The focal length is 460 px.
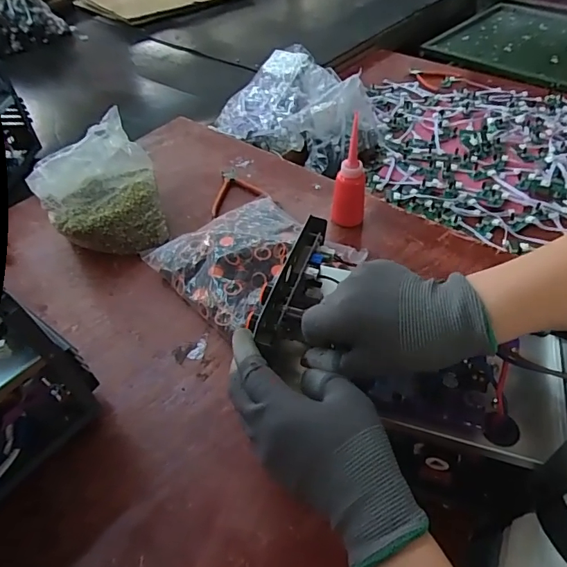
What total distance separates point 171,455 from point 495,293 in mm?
339

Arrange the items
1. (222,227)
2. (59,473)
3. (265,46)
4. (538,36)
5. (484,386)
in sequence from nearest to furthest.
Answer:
(484,386), (59,473), (222,227), (265,46), (538,36)

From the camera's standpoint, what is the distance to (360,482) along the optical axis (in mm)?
254

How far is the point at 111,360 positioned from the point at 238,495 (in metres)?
0.227

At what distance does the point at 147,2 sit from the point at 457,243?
1.406m

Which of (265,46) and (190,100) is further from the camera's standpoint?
(265,46)

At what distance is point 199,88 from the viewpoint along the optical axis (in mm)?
1142

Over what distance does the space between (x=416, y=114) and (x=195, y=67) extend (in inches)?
23.68

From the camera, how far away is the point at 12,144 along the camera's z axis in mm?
926

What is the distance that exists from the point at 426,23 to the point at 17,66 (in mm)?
1256

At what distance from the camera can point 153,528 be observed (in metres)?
0.413

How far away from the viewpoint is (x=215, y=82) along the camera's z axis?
1.147 metres

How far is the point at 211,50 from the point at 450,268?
1015mm

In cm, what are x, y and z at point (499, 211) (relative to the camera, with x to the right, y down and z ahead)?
(39.1, -13.0, 82.5)

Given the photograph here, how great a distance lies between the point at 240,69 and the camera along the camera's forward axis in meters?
1.185

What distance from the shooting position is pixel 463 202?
2.775ft

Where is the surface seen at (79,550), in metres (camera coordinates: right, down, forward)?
(-0.179, 0.234, 0.399)

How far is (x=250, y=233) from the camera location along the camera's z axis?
1.992 ft

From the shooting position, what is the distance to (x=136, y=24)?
1.404 m

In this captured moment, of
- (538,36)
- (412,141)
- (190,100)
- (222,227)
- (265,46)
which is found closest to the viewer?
(222,227)

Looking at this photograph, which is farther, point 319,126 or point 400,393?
point 319,126

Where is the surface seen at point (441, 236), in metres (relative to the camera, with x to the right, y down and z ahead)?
(0.232, -0.069, 0.670)

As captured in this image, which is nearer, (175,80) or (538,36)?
(175,80)
